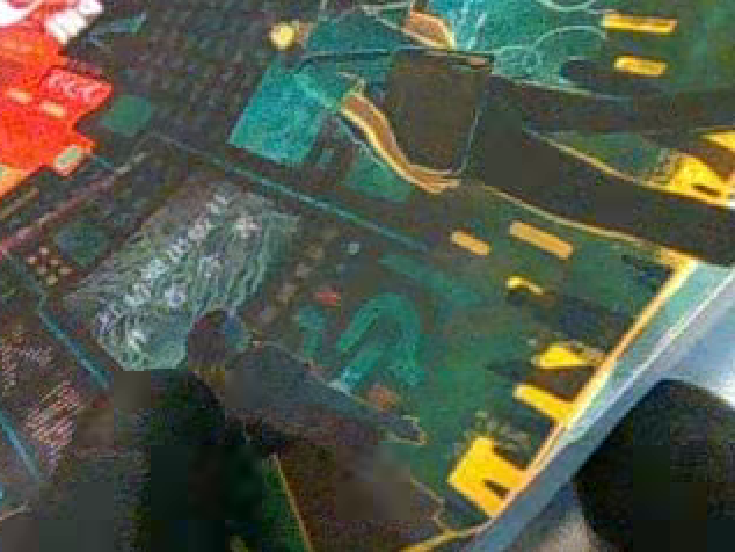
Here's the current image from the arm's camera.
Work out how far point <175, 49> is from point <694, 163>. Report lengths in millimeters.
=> 78mm
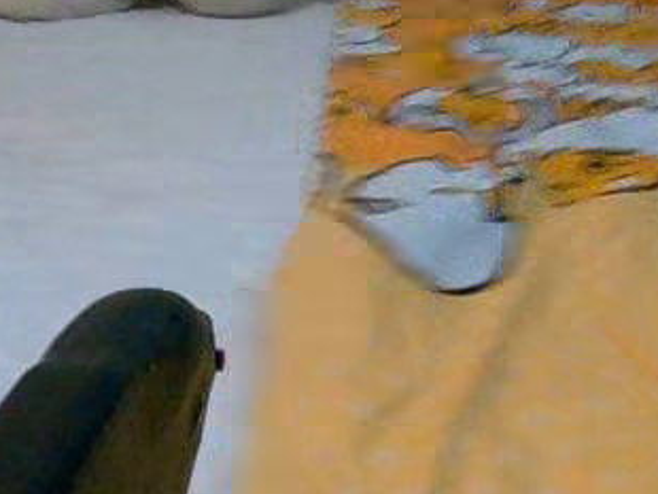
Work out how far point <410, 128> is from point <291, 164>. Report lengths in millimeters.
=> 117mm
